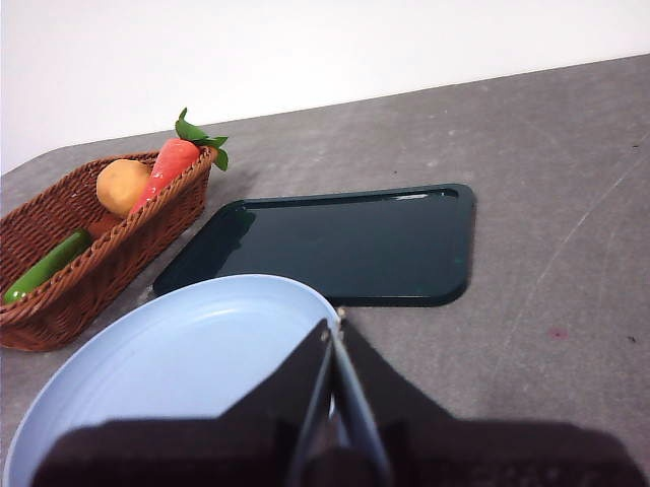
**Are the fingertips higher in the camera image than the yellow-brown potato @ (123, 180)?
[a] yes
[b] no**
[b] no

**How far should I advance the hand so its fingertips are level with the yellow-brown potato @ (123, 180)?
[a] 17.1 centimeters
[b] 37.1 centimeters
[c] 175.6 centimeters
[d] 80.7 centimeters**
[b] 37.1 centimeters

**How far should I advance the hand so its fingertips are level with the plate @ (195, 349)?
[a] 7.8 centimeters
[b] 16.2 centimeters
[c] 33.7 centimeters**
[b] 16.2 centimeters

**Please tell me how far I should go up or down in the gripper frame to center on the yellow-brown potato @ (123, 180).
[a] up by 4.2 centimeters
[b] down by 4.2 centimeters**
[b] down by 4.2 centimeters

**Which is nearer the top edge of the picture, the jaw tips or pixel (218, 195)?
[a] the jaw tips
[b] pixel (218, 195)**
[b] pixel (218, 195)

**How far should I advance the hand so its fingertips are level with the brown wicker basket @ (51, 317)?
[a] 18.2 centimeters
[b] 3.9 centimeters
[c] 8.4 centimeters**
[a] 18.2 centimeters

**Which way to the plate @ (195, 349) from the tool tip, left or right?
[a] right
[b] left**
[b] left

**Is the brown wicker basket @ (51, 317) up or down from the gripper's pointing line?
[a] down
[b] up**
[a] down

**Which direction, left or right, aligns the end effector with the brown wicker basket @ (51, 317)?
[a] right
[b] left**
[b] left

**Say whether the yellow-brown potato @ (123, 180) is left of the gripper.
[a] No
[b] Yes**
[b] Yes

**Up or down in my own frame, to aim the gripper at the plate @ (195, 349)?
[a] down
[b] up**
[a] down

